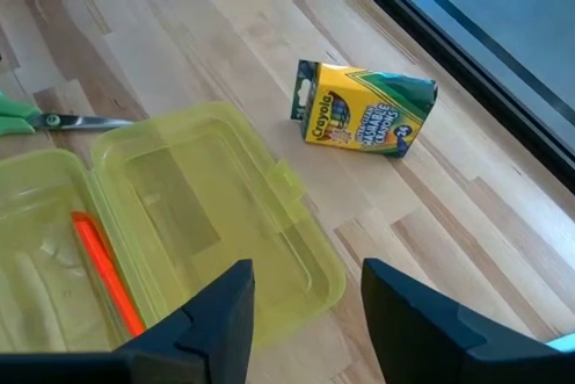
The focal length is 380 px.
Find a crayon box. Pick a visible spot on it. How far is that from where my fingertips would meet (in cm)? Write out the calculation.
Where the fingertips would meet: pixel (314, 273), depth ≈ 10.9 cm
Crayon box: pixel (365, 108), depth ≈ 32.0 cm
Ahead = object depth - fingertip depth = 32.0 - 10.9 = 21.1 cm
Right of the fingertips ≈ 6.4 cm
Down from the fingertips ≈ -10.5 cm
Straight-line distance = √(ahead² + right² + down²) = √(21.1² + 6.4² + (-10.5)²) = 24.4 cm
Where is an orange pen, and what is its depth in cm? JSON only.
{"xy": [84, 222], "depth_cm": 31.1}
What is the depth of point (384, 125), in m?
0.33
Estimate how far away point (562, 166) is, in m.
0.37
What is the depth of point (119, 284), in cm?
29.2
